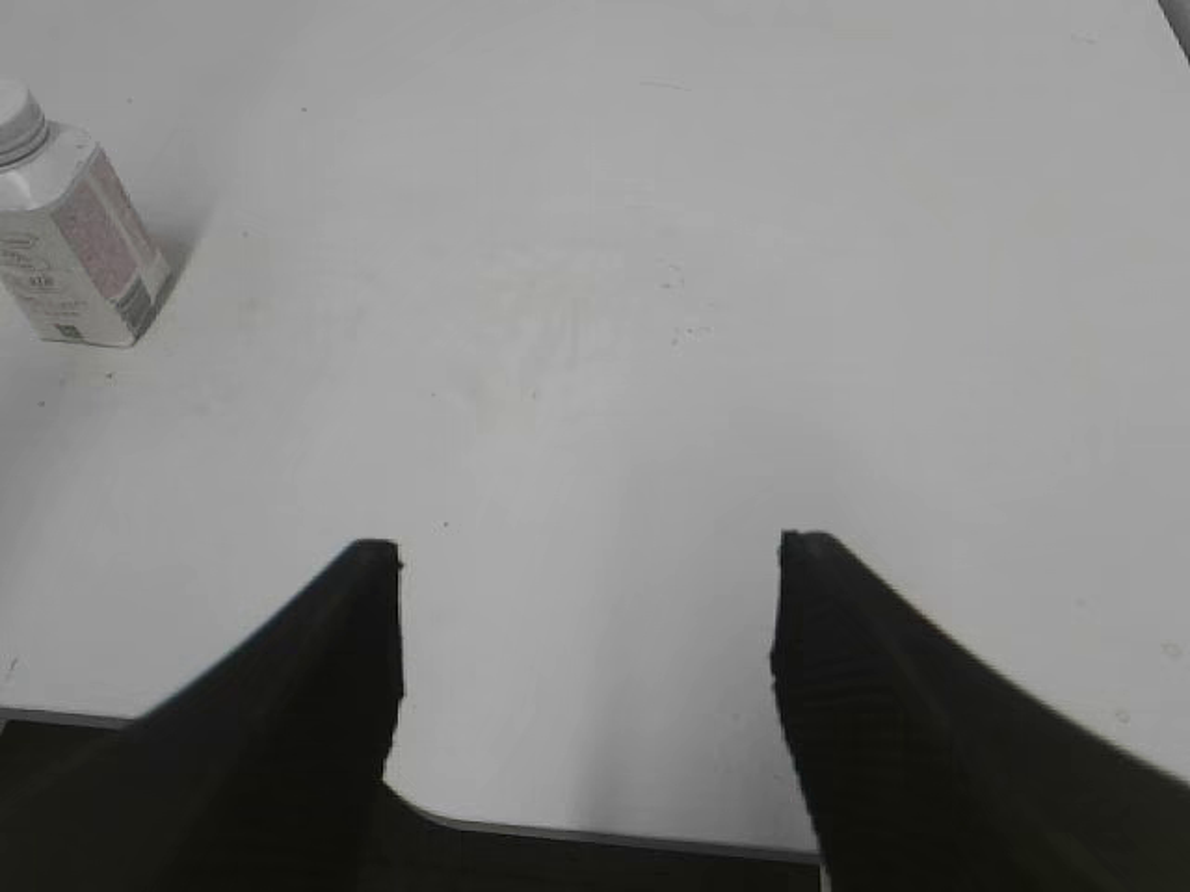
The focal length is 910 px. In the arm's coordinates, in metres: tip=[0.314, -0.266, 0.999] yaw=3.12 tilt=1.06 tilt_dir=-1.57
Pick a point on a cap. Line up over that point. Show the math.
Cap: pixel (17, 123)
Where the gripper would land: (603, 885)
Error right in the picture ≈ -0.223 m
Error up in the picture ≈ 0.258 m
Picture right, in the arm's axes = (cos(yaw), sin(yaw)) = (cos(3.12), sin(3.12)) = (-1.000, 0.022)
Picture up, in the arm's axes = (-sin(yaw), cos(yaw)) = (-0.022, -1.000)
Move = error right * picture right + error up * picture up = -0.223 * (-1.000, 0.022) + 0.258 * (-0.022, -1.000) = (0.217, -0.263) m
Goal = tip + move = (0.314, -0.266) + (0.217, -0.263) = (0.531, -0.529) m
Length of the move = sqrt(0.217^2 + (-0.263)^2) = 0.341 m
Lined up before moving (within 0.02 m)? 0.341 >= 0.02, so no
